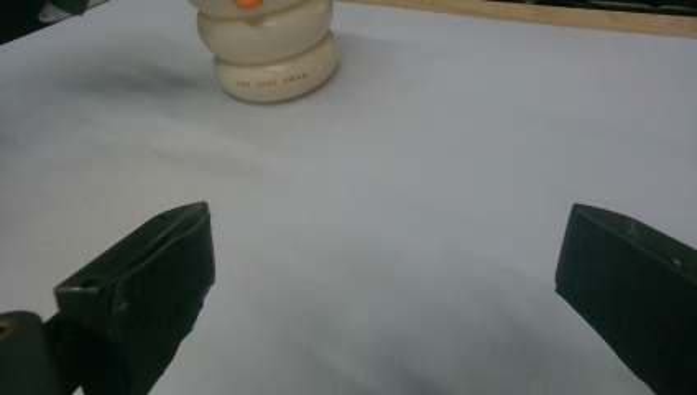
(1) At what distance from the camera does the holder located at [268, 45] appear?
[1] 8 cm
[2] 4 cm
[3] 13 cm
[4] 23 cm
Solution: [4] 23 cm
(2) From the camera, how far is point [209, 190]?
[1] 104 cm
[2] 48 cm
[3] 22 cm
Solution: [3] 22 cm
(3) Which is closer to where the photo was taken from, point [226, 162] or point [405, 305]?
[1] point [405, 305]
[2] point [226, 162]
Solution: [1] point [405, 305]
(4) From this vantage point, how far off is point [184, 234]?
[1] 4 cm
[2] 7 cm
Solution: [2] 7 cm
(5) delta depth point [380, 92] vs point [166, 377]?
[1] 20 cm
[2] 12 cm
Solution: [2] 12 cm
